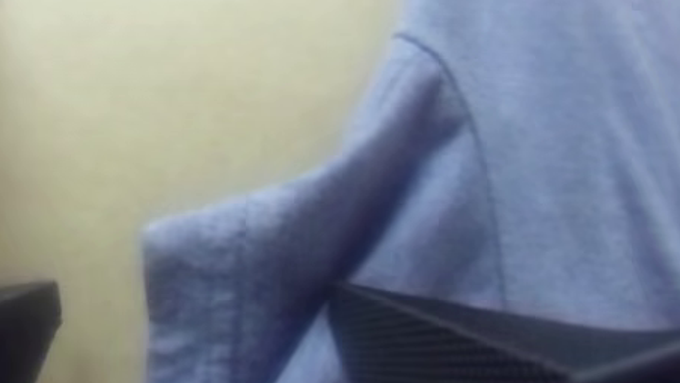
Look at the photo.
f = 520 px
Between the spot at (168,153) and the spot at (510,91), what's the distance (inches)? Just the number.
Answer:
3.9
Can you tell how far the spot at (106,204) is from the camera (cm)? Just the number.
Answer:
11.8
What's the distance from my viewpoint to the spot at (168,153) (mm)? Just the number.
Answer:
123
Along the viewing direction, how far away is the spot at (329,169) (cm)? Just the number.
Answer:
11.5
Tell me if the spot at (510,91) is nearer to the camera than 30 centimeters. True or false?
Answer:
true
